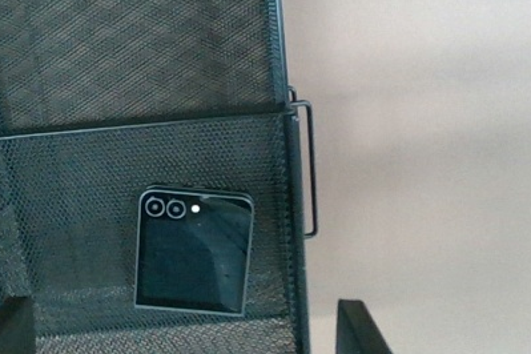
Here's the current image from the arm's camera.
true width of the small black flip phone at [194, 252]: 7 centimetres
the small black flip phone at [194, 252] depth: 33 centimetres
